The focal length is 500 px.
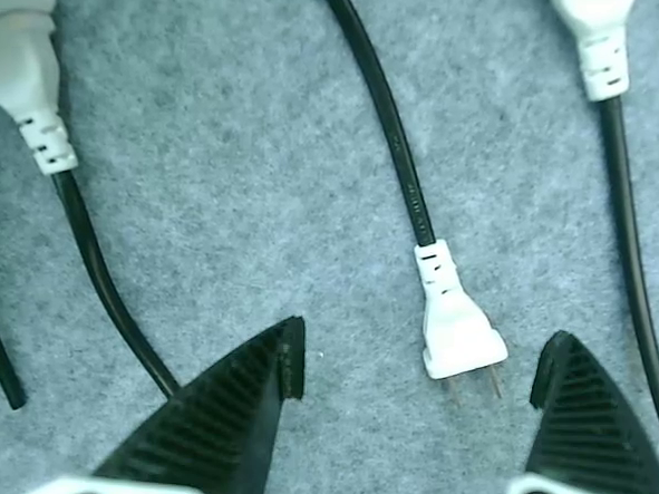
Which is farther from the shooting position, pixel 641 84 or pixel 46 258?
pixel 46 258

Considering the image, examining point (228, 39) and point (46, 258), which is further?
point (46, 258)

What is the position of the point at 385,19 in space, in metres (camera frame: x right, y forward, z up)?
(0.015, 0.134, 0.061)

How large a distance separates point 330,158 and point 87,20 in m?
0.076

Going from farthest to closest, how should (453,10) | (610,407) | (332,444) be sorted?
(332,444)
(453,10)
(610,407)

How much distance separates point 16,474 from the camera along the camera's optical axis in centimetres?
19.1

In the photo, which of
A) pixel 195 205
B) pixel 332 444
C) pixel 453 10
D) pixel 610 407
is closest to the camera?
pixel 610 407

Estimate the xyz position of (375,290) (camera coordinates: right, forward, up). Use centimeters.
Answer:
(1.4, 15.7, -1.4)

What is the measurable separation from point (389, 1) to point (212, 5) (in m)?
0.047

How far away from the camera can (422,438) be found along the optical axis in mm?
173

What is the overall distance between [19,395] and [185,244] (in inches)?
3.23

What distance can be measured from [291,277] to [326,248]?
15mm

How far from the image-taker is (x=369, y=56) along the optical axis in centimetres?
13.5

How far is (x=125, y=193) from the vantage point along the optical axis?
0.154 m

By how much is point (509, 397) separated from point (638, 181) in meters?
0.078

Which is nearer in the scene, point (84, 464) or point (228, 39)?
point (228, 39)

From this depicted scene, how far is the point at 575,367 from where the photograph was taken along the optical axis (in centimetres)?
10.4

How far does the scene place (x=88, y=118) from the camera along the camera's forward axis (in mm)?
147

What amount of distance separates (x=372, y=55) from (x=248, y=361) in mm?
86

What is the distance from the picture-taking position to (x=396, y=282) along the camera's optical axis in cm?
15.6

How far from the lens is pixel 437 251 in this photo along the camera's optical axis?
146 millimetres

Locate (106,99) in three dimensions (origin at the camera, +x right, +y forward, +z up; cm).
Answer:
(-6.4, 14.5, 4.2)

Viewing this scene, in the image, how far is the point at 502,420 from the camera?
0.553 feet
